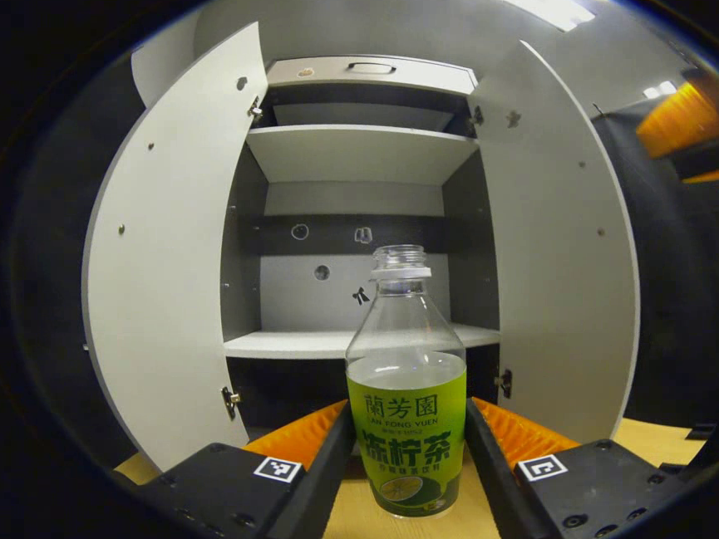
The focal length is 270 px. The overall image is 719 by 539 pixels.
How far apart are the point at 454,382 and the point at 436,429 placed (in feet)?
0.09

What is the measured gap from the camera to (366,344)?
11.4 centimetres

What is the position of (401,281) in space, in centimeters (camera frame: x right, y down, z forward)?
(1.9, 0.6, 11.8)

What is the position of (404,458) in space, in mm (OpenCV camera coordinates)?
(16, 101, 94)

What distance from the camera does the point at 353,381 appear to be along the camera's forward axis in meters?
0.11

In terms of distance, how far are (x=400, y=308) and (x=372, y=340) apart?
0.067 feet

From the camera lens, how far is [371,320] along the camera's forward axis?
120 millimetres

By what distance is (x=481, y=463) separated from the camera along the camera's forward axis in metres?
0.07

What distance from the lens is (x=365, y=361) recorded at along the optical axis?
11.0 cm

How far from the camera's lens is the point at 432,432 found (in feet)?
0.30

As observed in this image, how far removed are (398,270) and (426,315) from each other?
0.03 metres

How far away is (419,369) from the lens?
98mm

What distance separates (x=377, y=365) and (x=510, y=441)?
0.07 meters

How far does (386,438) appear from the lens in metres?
0.10

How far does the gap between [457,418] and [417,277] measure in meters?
0.08

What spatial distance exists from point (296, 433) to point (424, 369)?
0.223ft

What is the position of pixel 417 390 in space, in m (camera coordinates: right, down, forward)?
(0.021, 0.055, 0.094)

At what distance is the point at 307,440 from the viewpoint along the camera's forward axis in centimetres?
9.0
